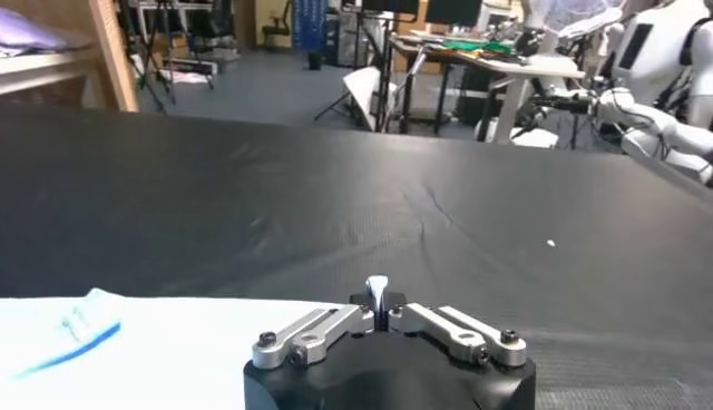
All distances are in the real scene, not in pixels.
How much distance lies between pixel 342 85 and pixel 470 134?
1.995m

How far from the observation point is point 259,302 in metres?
0.219

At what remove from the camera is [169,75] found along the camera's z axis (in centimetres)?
368.0

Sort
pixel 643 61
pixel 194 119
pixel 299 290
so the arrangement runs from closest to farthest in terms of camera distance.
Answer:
1. pixel 299 290
2. pixel 194 119
3. pixel 643 61

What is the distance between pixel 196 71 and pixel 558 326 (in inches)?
191.37

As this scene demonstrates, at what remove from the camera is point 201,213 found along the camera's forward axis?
302mm

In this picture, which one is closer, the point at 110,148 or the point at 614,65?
the point at 110,148

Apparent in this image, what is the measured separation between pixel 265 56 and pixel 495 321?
256.15 inches

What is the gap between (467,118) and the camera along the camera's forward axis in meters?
3.543

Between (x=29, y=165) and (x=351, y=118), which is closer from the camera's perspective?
(x=29, y=165)

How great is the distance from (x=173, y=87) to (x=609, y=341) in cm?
416.6

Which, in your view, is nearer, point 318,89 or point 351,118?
point 351,118

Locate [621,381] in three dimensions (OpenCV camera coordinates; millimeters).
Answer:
(137, 90, 192)

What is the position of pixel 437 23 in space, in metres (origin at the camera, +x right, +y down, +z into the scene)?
(0.712, -1.706, 3.381)

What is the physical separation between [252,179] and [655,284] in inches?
13.59

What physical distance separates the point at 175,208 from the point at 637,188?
0.485 m

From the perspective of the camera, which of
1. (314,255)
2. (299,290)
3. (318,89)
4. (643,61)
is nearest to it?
(299,290)

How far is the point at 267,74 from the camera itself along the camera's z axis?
15.491 feet

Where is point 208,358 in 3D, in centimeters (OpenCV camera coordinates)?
(-7.5, 7.4, 18.3)

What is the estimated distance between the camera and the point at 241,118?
3061 mm

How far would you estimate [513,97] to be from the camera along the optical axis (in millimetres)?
1417

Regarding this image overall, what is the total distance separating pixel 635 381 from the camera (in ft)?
0.631

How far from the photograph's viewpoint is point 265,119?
3.081 metres
